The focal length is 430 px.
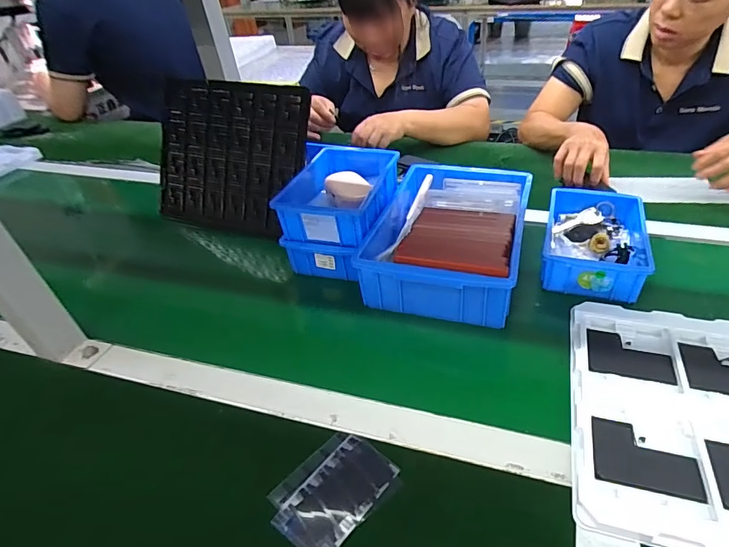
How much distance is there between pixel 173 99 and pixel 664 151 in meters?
1.002

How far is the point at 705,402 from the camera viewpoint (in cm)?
40.6

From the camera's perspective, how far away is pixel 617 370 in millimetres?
450

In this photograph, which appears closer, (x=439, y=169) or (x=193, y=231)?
(x=439, y=169)

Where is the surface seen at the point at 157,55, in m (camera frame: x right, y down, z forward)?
(-0.537, -0.574, 1.205)

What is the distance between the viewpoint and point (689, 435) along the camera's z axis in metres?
0.382

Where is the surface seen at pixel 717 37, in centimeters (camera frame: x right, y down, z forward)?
(69.2, -46.3, 77.2)

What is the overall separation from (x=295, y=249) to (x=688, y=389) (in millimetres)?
514

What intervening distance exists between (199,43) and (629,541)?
0.866 metres

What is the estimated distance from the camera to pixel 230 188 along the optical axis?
79.0 cm

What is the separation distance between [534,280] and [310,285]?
0.339 m

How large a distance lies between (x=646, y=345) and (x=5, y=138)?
1.602 m

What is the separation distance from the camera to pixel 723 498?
12.96 inches

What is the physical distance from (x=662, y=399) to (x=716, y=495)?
0.340 feet

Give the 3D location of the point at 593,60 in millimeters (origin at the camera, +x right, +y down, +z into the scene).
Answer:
(499, -465, 887)

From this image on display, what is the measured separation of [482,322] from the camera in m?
0.535

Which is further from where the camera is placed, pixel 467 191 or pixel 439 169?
pixel 439 169

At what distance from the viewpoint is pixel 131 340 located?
2.387ft

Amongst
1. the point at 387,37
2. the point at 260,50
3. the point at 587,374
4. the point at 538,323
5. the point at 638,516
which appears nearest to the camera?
the point at 638,516

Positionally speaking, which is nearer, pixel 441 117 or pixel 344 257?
pixel 344 257

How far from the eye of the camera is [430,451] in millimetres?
416

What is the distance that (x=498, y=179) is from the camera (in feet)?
2.262

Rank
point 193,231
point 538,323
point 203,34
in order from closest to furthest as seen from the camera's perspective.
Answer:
point 538,323, point 203,34, point 193,231
